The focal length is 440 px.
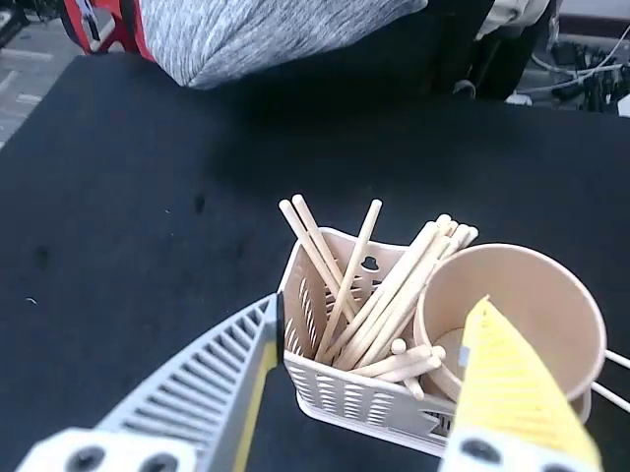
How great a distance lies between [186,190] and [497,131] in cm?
38.2

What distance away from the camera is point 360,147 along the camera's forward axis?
550mm

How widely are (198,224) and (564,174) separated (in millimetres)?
411

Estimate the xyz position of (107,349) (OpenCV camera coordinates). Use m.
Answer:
(-0.199, 0.112, 0.432)

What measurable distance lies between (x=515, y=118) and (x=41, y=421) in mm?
600

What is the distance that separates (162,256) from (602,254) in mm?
446

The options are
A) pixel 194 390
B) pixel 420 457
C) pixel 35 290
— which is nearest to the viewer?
pixel 194 390

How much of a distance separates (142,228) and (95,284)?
0.255ft

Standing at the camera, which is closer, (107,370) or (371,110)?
(107,370)

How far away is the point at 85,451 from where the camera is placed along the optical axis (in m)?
0.07

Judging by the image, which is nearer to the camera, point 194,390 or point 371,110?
point 194,390

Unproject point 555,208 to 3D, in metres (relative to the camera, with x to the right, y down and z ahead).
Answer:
(0.253, -0.026, 0.468)

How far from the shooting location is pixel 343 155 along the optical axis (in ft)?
1.80

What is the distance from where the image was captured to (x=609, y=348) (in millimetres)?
380

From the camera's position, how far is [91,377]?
41.9cm

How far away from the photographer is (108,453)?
7.2 centimetres

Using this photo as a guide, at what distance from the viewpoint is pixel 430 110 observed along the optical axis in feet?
1.86

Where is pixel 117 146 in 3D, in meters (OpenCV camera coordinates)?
(-0.271, -0.121, 0.617)

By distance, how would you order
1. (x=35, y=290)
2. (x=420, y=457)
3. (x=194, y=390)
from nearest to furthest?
1. (x=194, y=390)
2. (x=420, y=457)
3. (x=35, y=290)

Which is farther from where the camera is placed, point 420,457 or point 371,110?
point 371,110

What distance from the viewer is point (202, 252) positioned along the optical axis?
0.49 m

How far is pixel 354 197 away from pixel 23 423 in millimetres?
394

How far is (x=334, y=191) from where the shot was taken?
0.52 m
